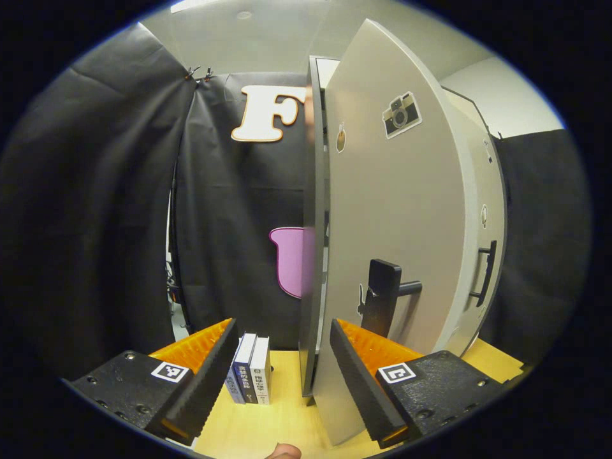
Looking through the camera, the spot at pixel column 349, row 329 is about 128 mm away.
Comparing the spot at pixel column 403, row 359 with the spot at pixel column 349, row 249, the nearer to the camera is the spot at pixel column 403, row 359.
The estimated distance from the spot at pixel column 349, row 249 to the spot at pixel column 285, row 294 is 507 mm.
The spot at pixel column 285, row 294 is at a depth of 691 mm.
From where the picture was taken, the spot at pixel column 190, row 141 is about 582 mm away.
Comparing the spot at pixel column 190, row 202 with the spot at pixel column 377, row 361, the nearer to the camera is the spot at pixel column 377, row 361.
